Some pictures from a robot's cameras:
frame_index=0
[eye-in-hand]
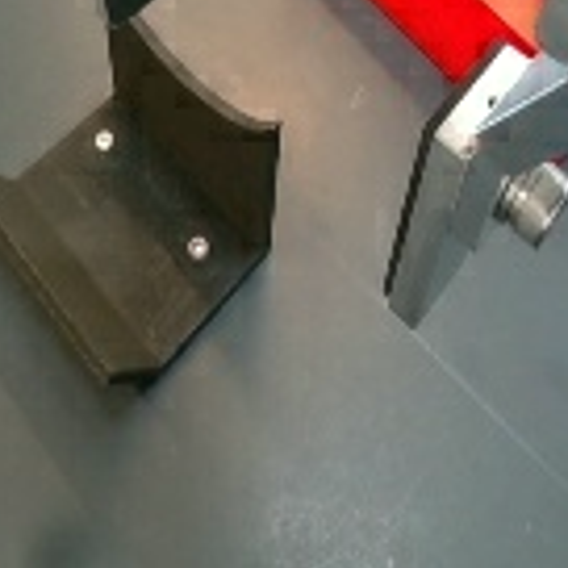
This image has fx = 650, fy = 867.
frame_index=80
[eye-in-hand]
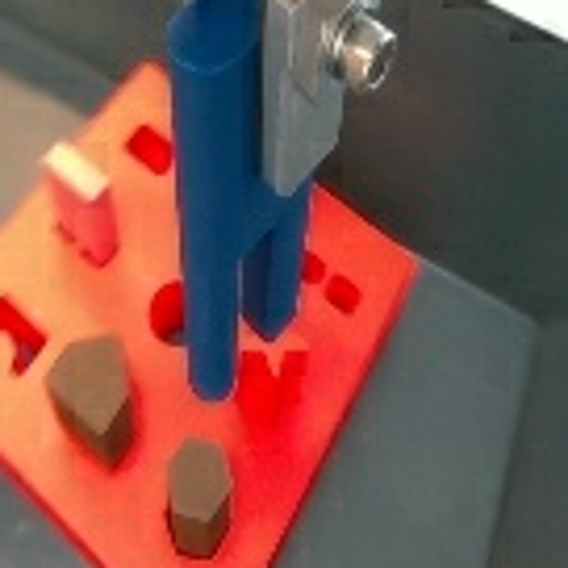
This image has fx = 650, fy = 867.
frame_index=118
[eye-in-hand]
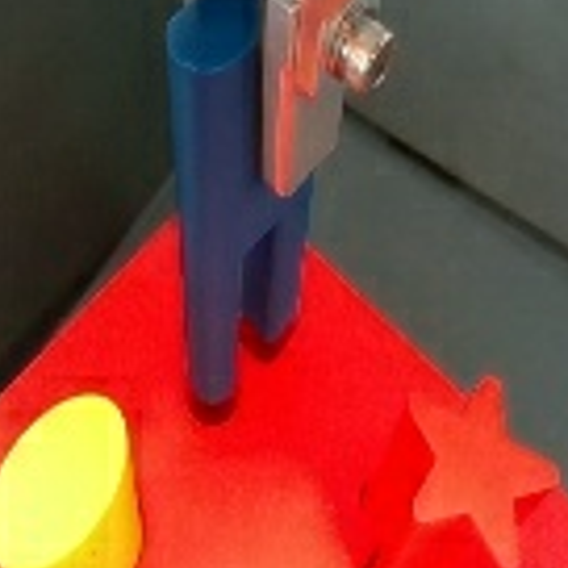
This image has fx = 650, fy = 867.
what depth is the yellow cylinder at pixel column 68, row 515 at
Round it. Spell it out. fourteen centimetres
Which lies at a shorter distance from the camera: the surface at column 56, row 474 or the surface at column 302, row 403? the surface at column 56, row 474
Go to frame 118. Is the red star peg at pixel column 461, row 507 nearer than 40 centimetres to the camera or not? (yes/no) yes
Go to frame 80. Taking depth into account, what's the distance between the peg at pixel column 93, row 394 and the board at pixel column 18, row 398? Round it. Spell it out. seven centimetres
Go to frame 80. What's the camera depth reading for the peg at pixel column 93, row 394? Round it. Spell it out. thirty-two centimetres
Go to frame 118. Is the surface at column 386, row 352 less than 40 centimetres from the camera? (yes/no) yes
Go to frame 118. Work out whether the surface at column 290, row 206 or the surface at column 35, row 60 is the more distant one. the surface at column 35, row 60
